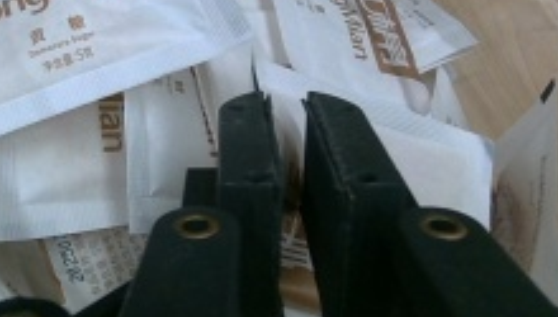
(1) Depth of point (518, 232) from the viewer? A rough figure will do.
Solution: 144mm
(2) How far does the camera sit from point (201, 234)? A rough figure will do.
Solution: 66mm
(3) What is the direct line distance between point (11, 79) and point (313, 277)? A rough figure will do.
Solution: 64mm
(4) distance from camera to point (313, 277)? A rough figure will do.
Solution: 93mm
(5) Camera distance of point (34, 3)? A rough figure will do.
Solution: 101mm
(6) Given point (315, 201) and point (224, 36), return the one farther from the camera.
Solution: point (224, 36)
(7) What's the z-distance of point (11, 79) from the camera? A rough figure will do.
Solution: 97mm
